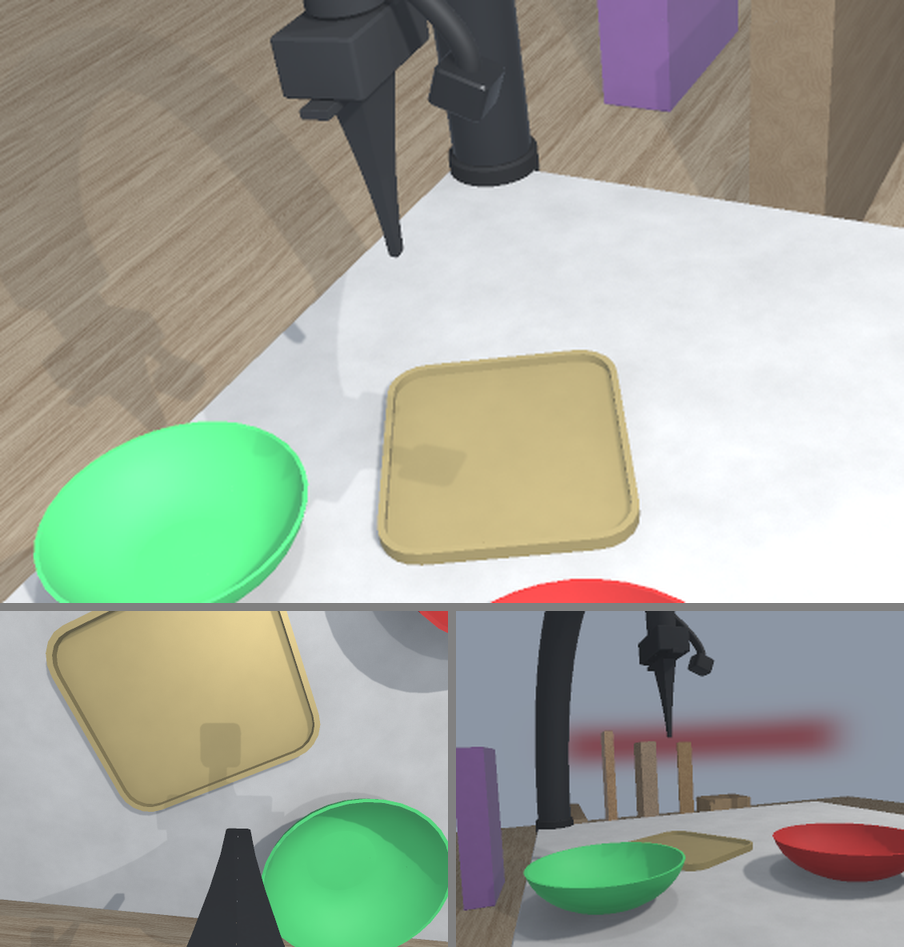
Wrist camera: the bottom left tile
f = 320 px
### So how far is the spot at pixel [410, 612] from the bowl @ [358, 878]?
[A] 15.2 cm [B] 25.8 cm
B

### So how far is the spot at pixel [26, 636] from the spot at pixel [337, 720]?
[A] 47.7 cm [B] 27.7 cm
B

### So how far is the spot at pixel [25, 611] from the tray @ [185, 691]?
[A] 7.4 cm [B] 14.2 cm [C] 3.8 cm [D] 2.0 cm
B

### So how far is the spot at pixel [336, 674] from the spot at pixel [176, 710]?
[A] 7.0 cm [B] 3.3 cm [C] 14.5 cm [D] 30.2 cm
C

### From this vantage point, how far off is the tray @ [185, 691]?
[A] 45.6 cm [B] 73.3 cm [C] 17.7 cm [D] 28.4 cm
D

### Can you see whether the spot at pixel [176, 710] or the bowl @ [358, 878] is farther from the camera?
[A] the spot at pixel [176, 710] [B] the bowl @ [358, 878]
B

